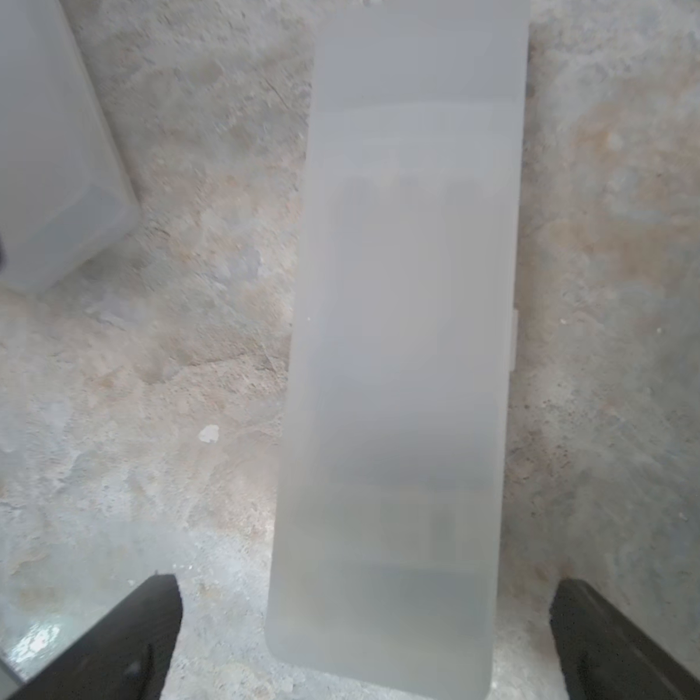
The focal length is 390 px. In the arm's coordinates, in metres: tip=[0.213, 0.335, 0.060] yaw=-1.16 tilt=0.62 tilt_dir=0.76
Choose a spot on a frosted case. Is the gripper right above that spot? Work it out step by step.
Frosted case: at (437, 79)
Spot straight below the gripper: (401, 531)
Offset right in the image ≈ 0.016 m
Offset up in the image ≈ 0.139 m
Image right, in the arm's axes = (cos(yaw), sin(yaw)) = (cos(-1.16), sin(-1.16)) = (0.399, -0.917)
Image up, in the arm's axes = (-sin(yaw), cos(yaw)) = (0.917, 0.399)
Move = offset right * image right + offset up * image up = 0.016 * (0.399, -0.917) + 0.139 * (0.917, 0.399) = (0.134, 0.041) m
Target = tip + move = (0.213, 0.335) + (0.134, 0.041) = (0.347, 0.376) m
Length of the move = sqrt(0.134^2 + 0.041^2) = 0.140 m
Lined up (within 0.02 m)? 0.140 >= 0.02, so no
